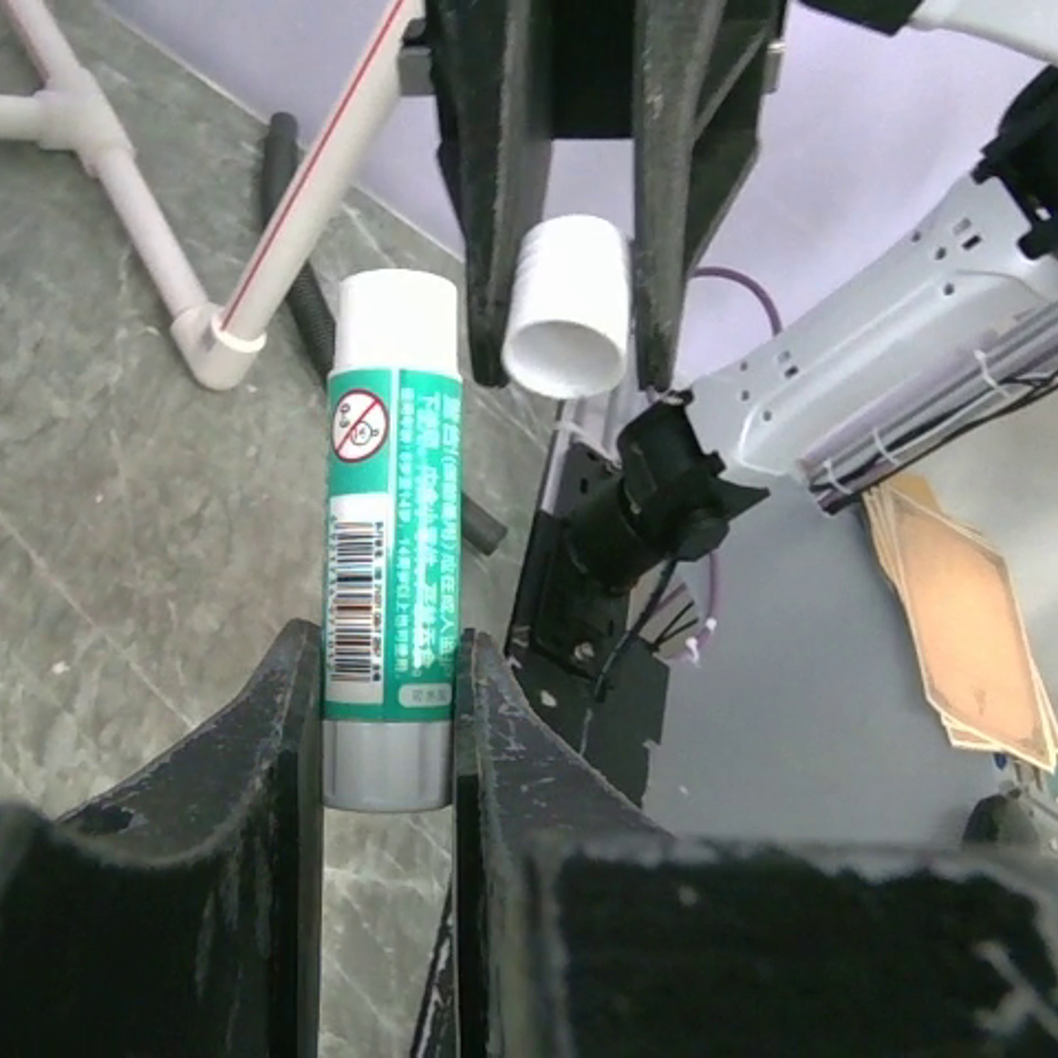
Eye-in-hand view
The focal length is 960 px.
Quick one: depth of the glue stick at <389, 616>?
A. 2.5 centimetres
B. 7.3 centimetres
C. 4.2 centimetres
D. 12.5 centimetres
D.
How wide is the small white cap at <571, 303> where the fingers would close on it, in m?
0.017 metres.
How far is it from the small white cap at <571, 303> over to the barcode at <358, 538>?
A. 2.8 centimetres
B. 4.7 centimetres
B.
